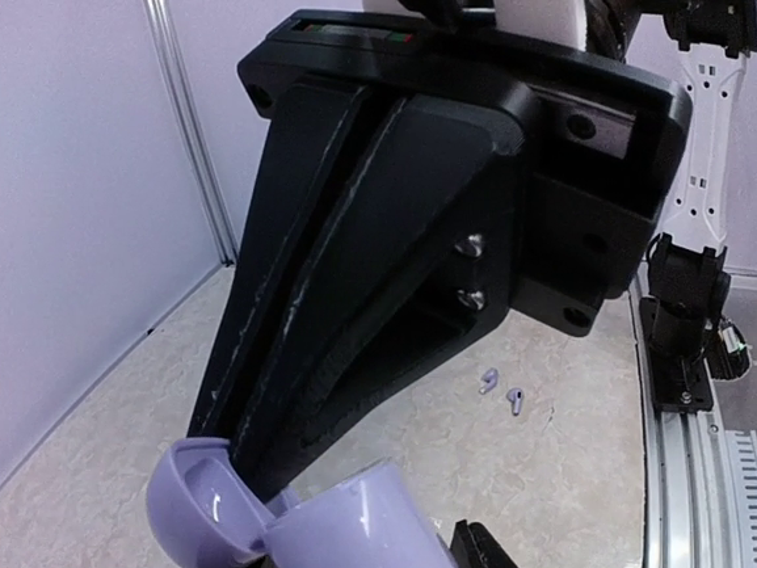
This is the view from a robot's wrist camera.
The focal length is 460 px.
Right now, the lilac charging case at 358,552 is 0.03 m from the gripper tips.
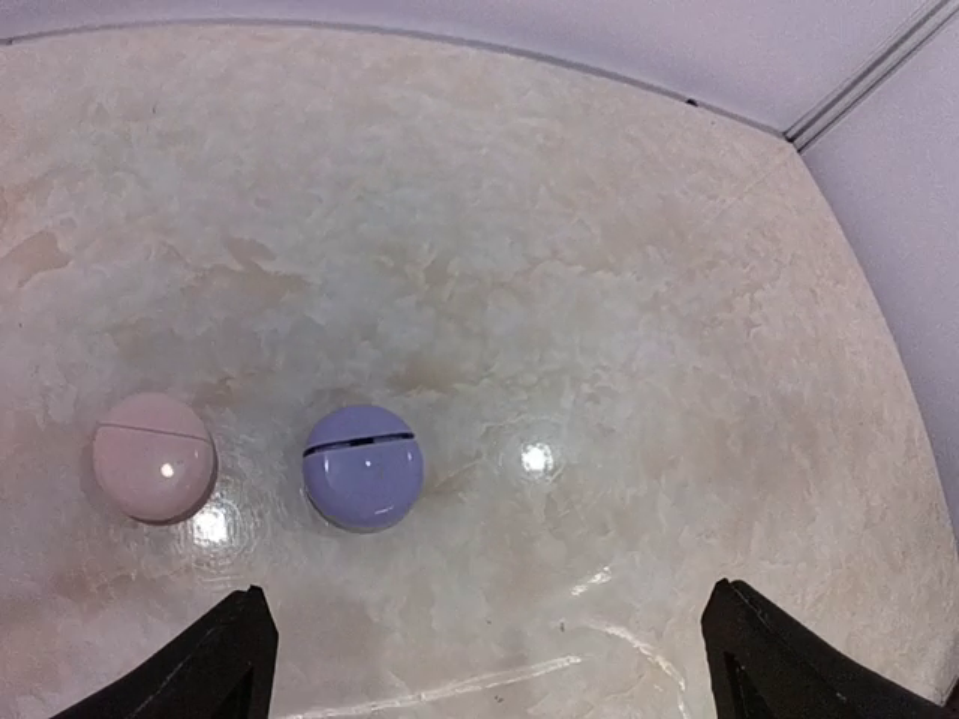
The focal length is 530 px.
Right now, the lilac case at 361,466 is 0.11 m from the gripper tips.
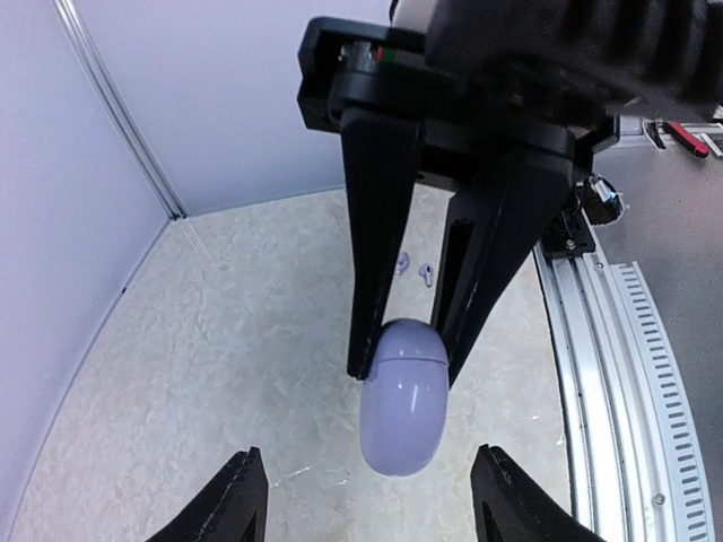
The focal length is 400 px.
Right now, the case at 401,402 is 0.02 m from the gripper tips.
